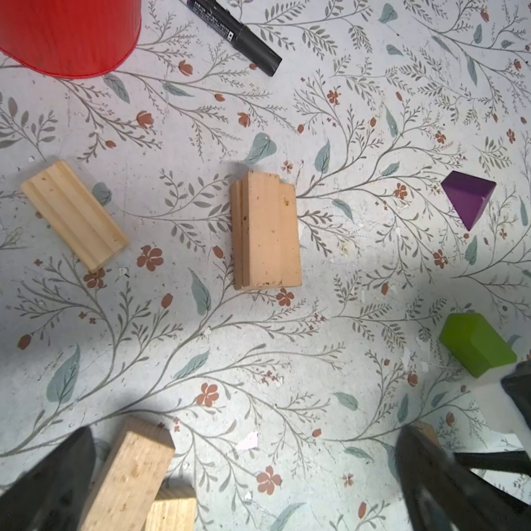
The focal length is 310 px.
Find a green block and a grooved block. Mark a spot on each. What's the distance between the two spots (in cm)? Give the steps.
Green block: at (477, 344), depth: about 26.8 cm
Grooved block: at (73, 215), depth: about 18.1 cm
Gap across the image: about 32.0 cm
Depth gap = 26.8 - 18.1 = 8.7 cm
Distance = sqrt(gap across the image^2 + depth gap^2) = sqrt(32.0^2 + 8.7^2) = 33.2 cm
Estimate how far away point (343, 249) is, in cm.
26.6
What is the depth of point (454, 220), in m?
0.32
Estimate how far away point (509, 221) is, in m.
0.35
